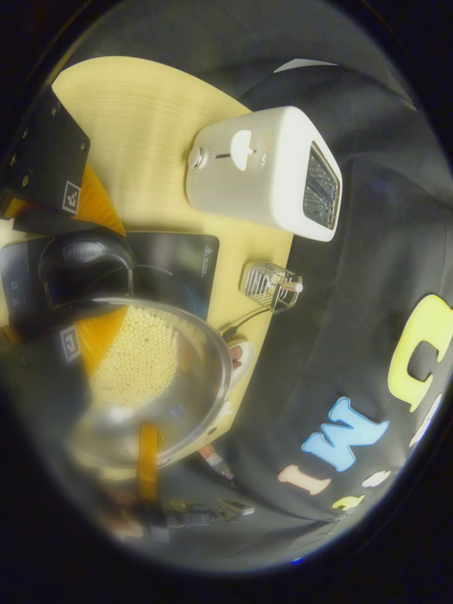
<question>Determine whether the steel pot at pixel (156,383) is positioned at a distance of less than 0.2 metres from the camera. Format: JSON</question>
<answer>{"estimate": false}</answer>
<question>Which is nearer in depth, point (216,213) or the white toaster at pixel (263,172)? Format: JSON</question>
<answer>{"estimate": "white toaster at pixel (263,172)"}</answer>
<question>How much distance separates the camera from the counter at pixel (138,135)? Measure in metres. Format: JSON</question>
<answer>{"estimate_m": 0.15}</answer>
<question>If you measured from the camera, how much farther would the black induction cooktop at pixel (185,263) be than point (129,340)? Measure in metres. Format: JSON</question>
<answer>{"estimate_m": 0.05}</answer>
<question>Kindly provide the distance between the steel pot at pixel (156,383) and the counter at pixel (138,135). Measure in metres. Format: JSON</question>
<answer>{"estimate_m": 0.32}</answer>
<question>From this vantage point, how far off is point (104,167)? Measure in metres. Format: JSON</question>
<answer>{"estimate_m": 0.15}</answer>
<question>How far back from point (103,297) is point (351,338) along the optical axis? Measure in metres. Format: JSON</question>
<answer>{"estimate_m": 0.34}</answer>
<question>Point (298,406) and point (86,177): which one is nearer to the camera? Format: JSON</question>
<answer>{"estimate": "point (86,177)"}</answer>
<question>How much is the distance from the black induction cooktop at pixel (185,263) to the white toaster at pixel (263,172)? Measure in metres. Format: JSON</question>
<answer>{"estimate_m": 0.15}</answer>
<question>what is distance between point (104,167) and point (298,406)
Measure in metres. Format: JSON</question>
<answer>{"estimate_m": 0.85}</answer>
